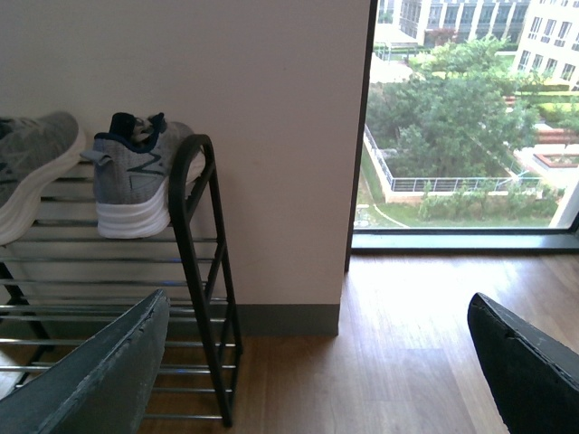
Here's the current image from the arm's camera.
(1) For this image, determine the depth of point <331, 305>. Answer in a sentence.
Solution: The camera's distance to point <331, 305> comes out to 83.3 centimetres.
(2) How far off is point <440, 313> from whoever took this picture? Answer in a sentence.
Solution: In this image, the depth of point <440, 313> is roughly 98.4 centimetres.
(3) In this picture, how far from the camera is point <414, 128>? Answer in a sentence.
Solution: Seen from the camera, point <414, 128> lies at a depth of 102.9 centimetres.
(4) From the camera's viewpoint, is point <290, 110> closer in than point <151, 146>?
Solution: No.
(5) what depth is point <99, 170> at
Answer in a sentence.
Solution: In this image, the depth of point <99, 170> is roughly 38.2 centimetres.
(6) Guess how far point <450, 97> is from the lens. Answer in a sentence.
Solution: Point <450, 97> sits 97.5 centimetres from the camera.
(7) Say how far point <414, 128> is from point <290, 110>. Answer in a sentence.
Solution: The Euclidean distance from point <414, 128> to point <290, 110> measures 59.5 centimetres.
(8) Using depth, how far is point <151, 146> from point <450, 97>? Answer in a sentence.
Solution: The vector from point <151, 146> to point <450, 97> has a length of 86.9 centimetres.
